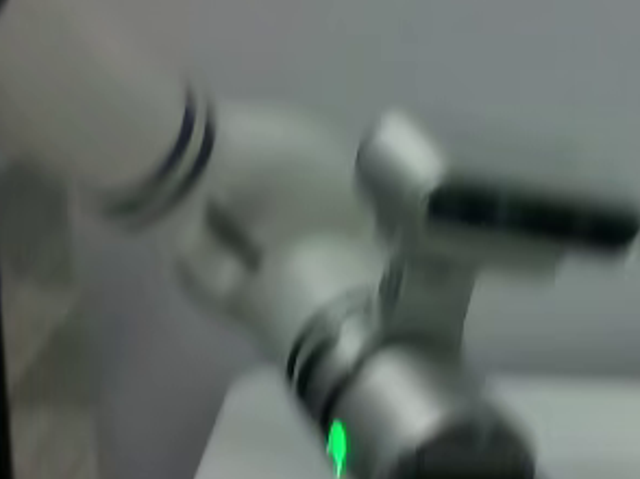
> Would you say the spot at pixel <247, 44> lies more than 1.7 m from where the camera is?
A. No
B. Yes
A
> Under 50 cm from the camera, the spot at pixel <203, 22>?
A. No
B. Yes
A
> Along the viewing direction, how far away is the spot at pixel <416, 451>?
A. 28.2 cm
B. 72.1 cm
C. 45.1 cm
C
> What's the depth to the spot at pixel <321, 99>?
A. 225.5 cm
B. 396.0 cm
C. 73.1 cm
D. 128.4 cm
C
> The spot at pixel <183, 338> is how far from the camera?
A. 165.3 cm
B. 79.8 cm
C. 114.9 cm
B
